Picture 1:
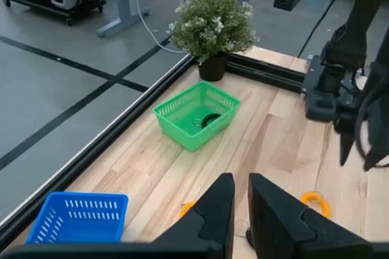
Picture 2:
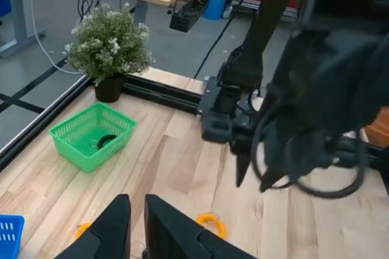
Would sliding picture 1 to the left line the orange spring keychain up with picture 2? Yes.
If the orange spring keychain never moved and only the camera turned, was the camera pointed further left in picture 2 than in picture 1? No.
